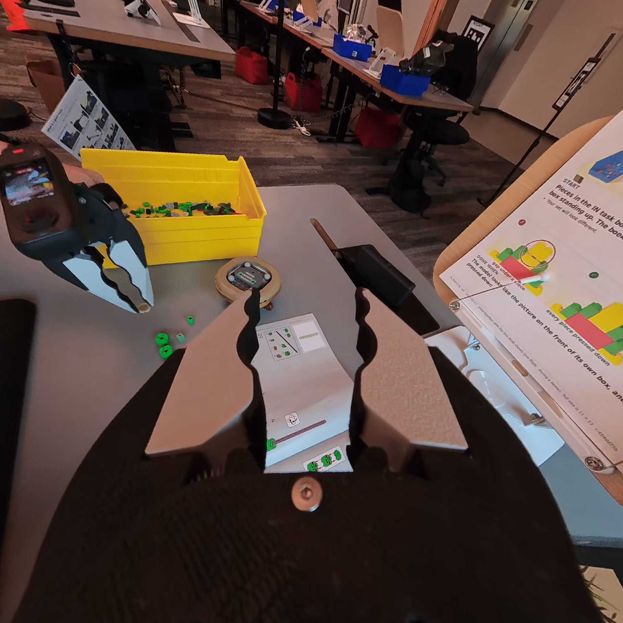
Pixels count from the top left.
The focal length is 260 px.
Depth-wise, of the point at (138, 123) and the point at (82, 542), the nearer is the point at (82, 542).
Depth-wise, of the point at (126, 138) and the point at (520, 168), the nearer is the point at (126, 138).
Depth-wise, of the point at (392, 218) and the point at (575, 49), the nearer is the point at (392, 218).
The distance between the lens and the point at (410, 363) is 0.09 metres.
